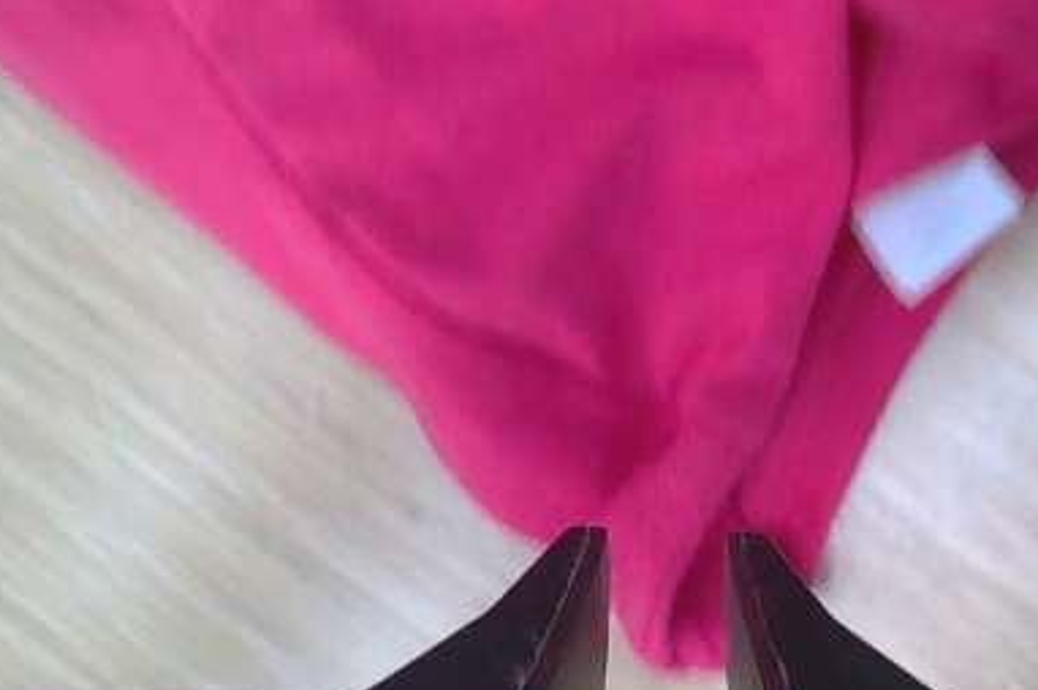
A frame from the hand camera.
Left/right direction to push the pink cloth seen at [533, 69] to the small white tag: right.
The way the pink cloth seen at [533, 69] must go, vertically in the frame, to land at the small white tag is down.
